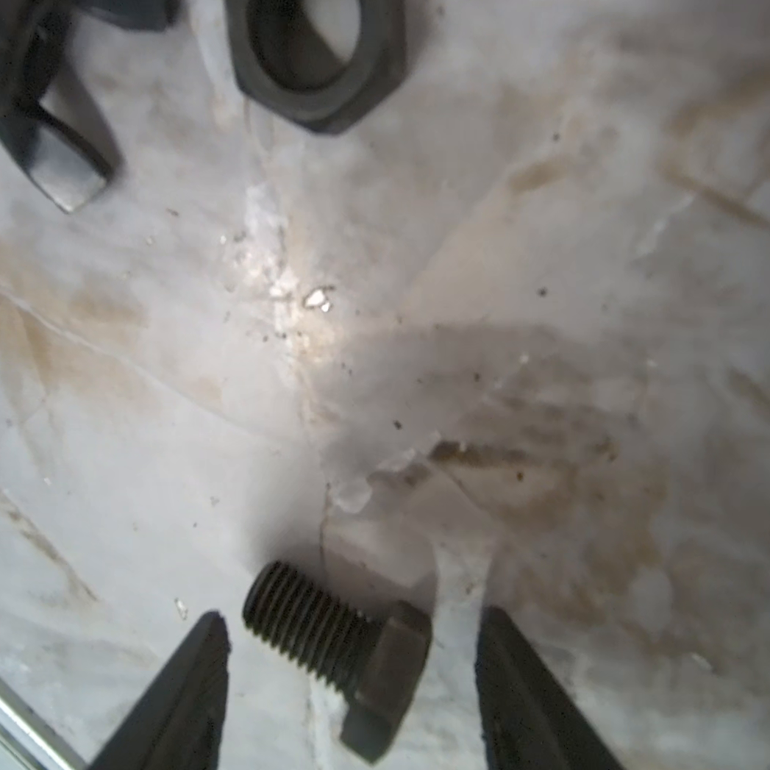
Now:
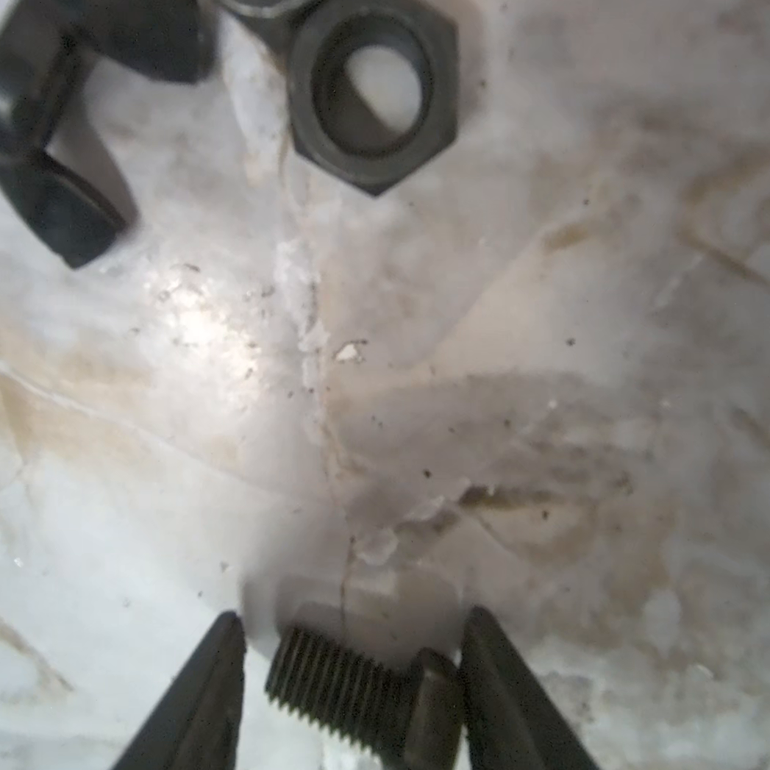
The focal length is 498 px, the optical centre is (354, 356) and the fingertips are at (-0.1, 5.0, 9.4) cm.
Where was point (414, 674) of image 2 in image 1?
[379, 621]
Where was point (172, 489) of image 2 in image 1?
[166, 424]
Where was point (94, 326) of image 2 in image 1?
[94, 268]
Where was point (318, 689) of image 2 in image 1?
[288, 622]
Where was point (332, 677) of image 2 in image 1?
[303, 613]
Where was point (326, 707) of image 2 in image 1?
[295, 639]
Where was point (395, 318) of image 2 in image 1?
[360, 264]
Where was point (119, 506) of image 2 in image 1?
[124, 437]
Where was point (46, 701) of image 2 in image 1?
[76, 606]
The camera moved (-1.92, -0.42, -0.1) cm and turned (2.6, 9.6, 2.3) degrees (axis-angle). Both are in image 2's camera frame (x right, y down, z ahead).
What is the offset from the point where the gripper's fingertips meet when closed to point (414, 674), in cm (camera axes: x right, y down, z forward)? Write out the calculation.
Same point in image 1: (379, 621)
Lens distortion: small
Corrected for the turn = (379, 621) rotated by (-2.6, -9.6, -2.3) degrees = (306, 652)
Disparity in x = 306 - 414 = -108 px
Pixels from centre = 306 - 354 = -48 px
Depth = (focal length * move right - pixels from centre * move ahead) / disparity = (498 * (-1.92) - (-48) * (-0.1)) / (-108) = (-956.16 - 4.8) / (-108) = -960.96 / (-108) = 8.9 cm
Right of the camera ~ 1.1 cm
Down from the camera ~ 5.3 cm
From the fingertips = (right, down, depth) - fingertips = (1.1, 5.3, 8.9) - (-0.1, 5.0, 9.4) = (1.2, 0.3, -0.5) cm
Would the fingertips close on that exact spot? yes
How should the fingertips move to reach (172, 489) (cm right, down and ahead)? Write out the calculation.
Same point in image 1: (166, 424)
Lens distortion: small
Corrected for the turn = (166, 424) rotated by (-2.6, -9.6, -2.3) degrees = (65, 464)
Disparity in x = 65 - 172 = -107 px
Pixels from centre = 65 - 354 = -289 px
Depth = (focal length * move right - pixels from centre * move ahead) / disparity = (498 * (-1.92) - (-289) * (-0.1)) / (-107) = (-956.16 - 28.9) / (-107) = -985.06 / (-107) = 9.2 cm
Right of the camera ~ -3.4 cm
Down from the camera ~ 2.3 cm
From the fingertips = (right, down, depth) - fingertips = (-3.4, 2.3, 9.2) - (-0.1, 5.0, 9.4) = (-3.3, -2.7, -0.2) cm
Would the fingertips close on that exact spot? no
